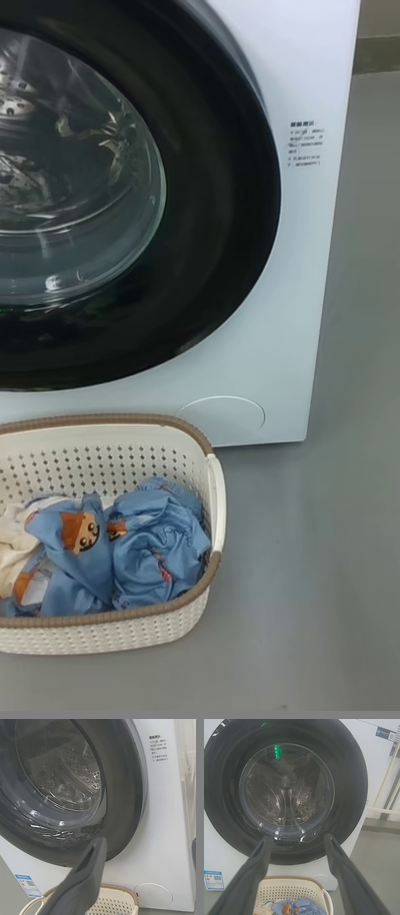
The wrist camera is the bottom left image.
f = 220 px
- the door at pixel (126, 795) z distance from camera: 41.4 centimeters.
- point (79, 828) z-depth: 55.6 centimeters.
- point (41, 823) depth estimate: 62.1 centimeters.
